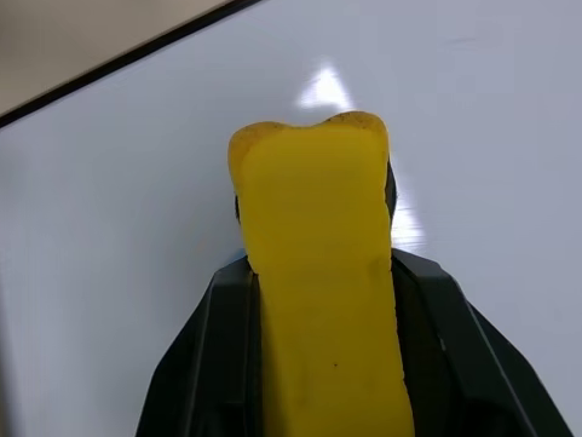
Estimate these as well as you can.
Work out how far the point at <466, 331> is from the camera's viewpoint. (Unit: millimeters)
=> 68 mm
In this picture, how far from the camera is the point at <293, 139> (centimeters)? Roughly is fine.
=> 9 cm
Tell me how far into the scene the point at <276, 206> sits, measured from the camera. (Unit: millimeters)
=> 85 mm
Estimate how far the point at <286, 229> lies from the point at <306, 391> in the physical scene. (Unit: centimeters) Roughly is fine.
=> 3 cm
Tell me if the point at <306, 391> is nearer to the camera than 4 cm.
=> No
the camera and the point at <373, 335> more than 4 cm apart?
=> Yes
